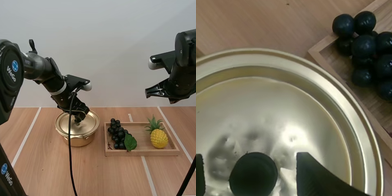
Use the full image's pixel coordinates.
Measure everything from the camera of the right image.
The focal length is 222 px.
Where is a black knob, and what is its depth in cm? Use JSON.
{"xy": [254, 178], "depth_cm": 11.8}
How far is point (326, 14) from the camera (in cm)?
24.7
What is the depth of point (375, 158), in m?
0.15
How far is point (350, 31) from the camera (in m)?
0.20
